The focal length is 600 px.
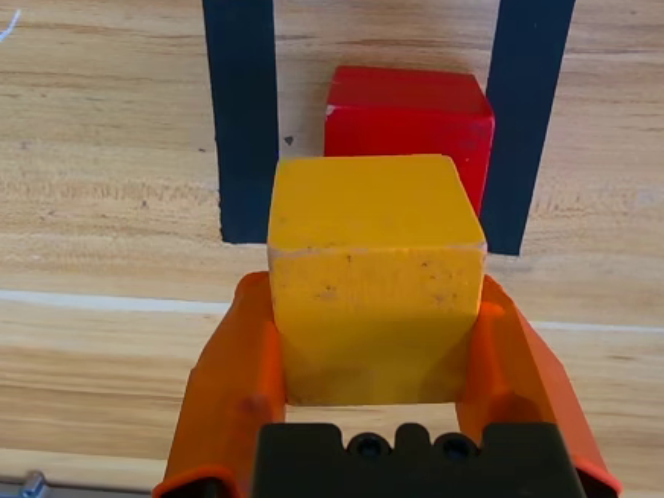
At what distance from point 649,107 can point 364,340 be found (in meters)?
0.12

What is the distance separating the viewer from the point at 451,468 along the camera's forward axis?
0.242ft

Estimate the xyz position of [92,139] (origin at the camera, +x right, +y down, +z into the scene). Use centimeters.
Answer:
(-7.7, -3.5, 19.2)

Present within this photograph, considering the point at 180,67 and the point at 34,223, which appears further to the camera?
the point at 34,223

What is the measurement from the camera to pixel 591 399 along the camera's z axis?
0.767ft

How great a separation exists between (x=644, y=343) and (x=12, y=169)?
9.12 inches

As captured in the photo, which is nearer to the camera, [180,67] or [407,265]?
[407,265]

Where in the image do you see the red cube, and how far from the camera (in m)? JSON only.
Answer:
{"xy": [408, 136], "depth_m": 0.142}

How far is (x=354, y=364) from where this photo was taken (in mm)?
120

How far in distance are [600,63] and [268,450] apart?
14.7cm

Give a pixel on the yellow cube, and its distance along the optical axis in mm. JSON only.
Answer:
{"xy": [375, 271], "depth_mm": 109}

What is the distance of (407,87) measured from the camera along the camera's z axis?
6.17 inches

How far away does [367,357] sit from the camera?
0.12m

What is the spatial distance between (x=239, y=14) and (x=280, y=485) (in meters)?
0.14

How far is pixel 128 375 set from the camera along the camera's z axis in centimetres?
24.6

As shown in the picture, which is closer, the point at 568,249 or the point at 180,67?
the point at 180,67

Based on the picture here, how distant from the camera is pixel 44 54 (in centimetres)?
17.9

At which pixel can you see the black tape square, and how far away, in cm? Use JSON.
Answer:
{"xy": [241, 83], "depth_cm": 17.9}

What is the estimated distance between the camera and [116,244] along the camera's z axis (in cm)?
21.3

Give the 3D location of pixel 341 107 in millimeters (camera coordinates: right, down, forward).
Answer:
(2, -33, 140)
